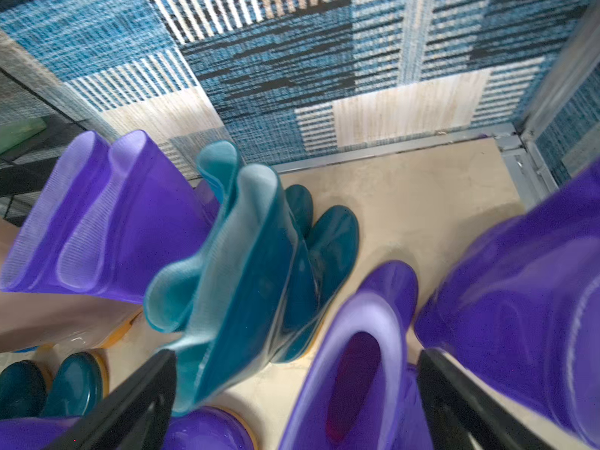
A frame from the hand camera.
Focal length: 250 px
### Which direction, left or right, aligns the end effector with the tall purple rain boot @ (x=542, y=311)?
right

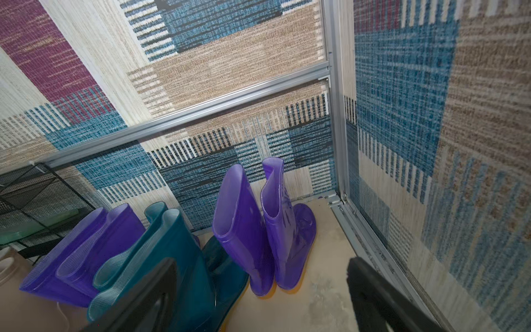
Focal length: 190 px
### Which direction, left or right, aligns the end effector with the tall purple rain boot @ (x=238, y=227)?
left

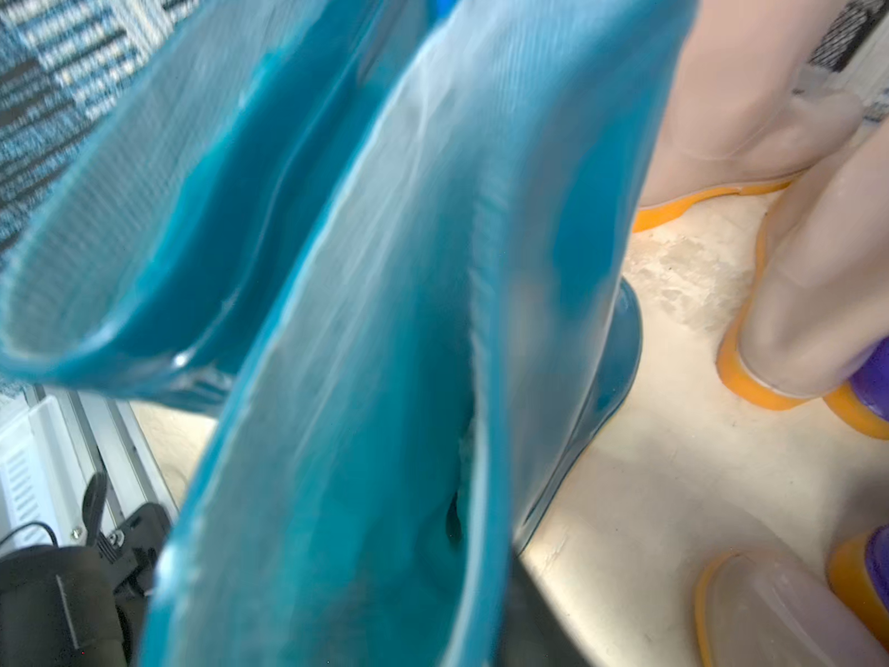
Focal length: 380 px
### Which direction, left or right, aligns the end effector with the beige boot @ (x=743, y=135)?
right

